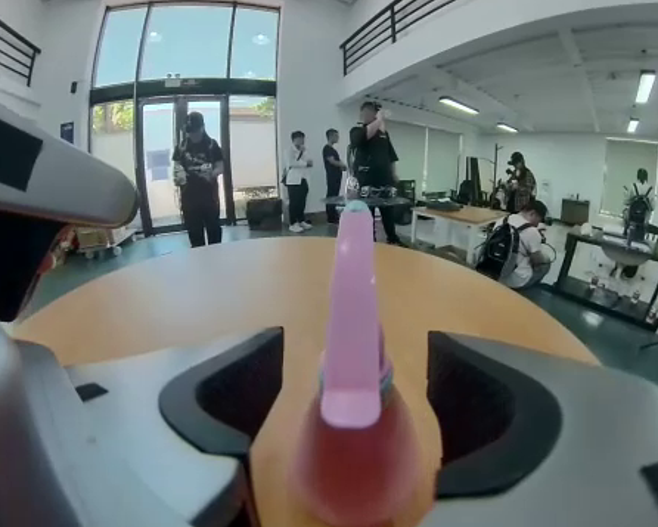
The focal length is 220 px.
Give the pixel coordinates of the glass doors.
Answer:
(161, 167)

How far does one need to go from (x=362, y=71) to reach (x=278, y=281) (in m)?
3.805

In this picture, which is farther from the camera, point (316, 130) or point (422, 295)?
point (316, 130)

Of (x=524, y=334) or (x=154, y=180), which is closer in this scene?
(x=524, y=334)

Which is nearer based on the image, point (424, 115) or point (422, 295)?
point (422, 295)

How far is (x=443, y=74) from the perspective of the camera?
7.453ft

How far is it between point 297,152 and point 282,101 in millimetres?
1195

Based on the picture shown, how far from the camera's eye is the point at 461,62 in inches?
74.54

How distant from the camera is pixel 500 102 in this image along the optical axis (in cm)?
282.0

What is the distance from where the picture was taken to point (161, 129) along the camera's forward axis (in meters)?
2.961

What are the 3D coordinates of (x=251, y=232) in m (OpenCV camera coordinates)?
(-1.279, -0.484, 3.587)

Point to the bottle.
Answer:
[353,335]

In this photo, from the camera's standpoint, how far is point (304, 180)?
339.1 cm

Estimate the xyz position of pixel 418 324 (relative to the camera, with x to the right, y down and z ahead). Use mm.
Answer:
(135, 96, 326)

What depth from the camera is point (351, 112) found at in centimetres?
380.0

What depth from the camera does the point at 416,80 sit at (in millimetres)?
2656

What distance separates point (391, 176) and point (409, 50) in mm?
1684

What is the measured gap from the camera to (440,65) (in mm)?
2090

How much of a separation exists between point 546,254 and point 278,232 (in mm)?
3451
